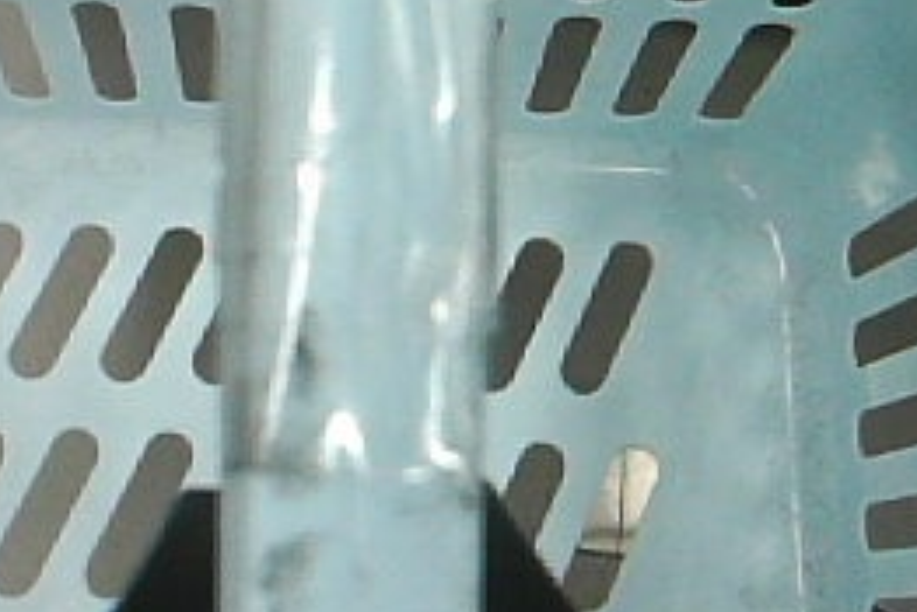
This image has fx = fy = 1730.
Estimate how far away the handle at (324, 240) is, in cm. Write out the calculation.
True span ~ 1.5 cm
Edges: (223, 239), (489, 242)
Apparent span = sqrt((489 - 223)**2 + (242 - 239)**2) = 266 px
Distance from the camera = focal length * true span / apparent span = 1730 * 1.5 / 266 = 9.8 cm
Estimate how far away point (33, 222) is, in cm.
34.4
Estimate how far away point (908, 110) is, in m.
0.286
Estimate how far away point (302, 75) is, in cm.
9.3
